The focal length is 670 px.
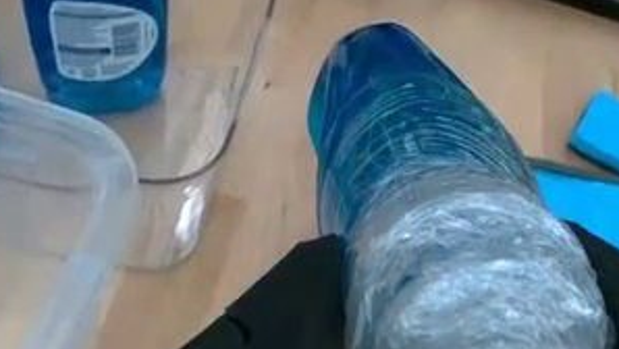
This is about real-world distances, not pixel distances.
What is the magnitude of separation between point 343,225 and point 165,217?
314 mm

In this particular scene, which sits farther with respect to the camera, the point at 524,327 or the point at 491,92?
the point at 491,92

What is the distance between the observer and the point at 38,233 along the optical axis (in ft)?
1.171

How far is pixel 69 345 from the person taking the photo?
0.673ft

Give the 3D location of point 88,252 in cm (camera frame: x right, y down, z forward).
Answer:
(-6.8, 2.4, 21.8)

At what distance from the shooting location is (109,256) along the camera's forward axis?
8.61 inches

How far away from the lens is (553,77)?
0.513m

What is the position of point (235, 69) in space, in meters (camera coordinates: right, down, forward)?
(-0.049, -0.072, 0.464)

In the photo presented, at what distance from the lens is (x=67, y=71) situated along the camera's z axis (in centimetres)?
39.0

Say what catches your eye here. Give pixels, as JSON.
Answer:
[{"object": "clear bin", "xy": [206, 63]}]

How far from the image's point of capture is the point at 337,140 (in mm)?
112

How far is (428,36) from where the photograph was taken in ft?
1.691

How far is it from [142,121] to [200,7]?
111mm

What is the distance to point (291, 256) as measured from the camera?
0.308 feet

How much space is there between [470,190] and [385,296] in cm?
1.8

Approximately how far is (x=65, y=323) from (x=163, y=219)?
0.619 ft

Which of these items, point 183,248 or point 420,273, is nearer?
point 420,273

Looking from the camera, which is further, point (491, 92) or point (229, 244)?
point (491, 92)
